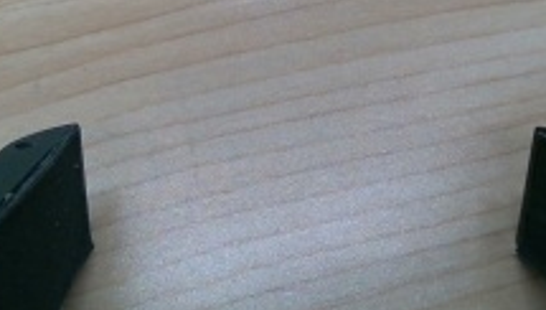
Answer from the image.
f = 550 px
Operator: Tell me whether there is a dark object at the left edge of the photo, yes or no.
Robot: Yes, there is.
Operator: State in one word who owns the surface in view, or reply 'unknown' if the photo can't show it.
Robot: Unknown
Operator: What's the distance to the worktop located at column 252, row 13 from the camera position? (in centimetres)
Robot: 12.6
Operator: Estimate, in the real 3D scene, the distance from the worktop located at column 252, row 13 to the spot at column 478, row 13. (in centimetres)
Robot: 5.3
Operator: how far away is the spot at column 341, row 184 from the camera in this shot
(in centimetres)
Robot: 10.9
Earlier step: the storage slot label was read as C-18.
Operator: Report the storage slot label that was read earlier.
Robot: C-18
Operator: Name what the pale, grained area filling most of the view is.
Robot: A wood-grain surface
